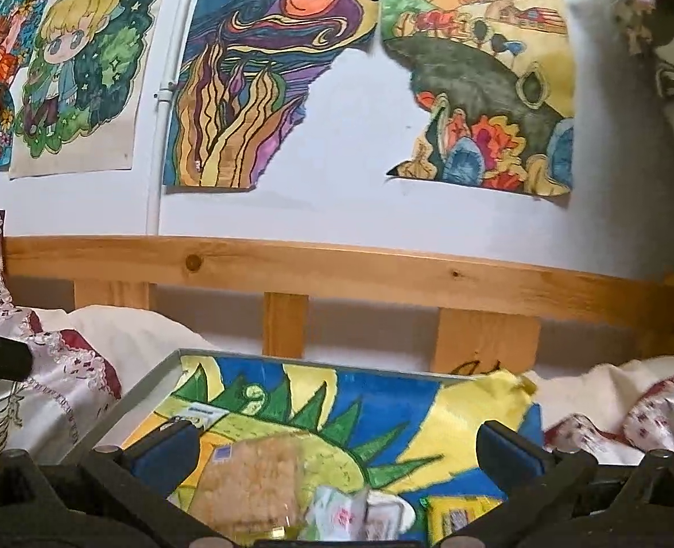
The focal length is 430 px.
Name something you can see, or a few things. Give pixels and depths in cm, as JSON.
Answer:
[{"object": "rice bar", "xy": [253, 479], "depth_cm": 26.0}, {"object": "pale wrapper", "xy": [342, 514], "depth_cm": 22.6}, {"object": "yellow packet", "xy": [460, 514], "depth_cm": 23.7}]

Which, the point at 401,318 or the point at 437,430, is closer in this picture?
the point at 437,430

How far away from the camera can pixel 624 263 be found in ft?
1.575

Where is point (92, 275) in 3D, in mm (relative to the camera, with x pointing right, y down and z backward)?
(-302, -5, -471)

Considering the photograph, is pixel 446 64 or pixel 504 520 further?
pixel 446 64

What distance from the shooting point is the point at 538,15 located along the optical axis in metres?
0.464

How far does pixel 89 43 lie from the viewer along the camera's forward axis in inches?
20.27

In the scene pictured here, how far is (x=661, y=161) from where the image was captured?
1.515ft

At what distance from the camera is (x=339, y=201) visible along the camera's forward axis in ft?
1.672

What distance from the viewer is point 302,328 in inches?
17.92

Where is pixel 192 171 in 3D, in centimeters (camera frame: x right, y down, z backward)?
(-18.3, -13.4, -51.7)

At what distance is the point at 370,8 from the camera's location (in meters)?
0.483

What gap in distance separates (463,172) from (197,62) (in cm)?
37.2

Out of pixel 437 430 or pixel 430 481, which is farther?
pixel 437 430

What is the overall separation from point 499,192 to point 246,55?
36.4cm

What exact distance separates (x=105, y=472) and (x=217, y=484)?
0.715 feet

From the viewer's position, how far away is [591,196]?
1.576 ft

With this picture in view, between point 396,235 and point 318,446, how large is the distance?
0.881 ft
